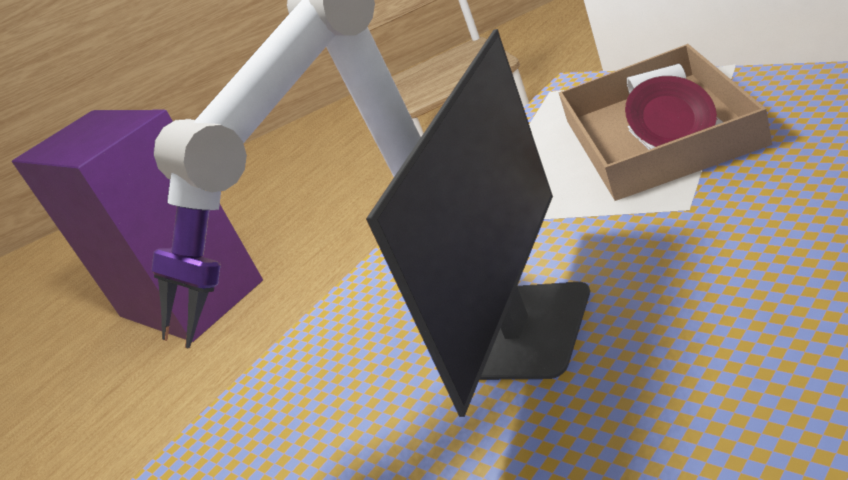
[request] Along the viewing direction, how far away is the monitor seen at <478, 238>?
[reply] 1.19 m
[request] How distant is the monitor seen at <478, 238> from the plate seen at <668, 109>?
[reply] 0.66 m
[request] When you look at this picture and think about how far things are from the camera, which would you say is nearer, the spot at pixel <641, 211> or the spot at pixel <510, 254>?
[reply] the spot at pixel <510, 254>
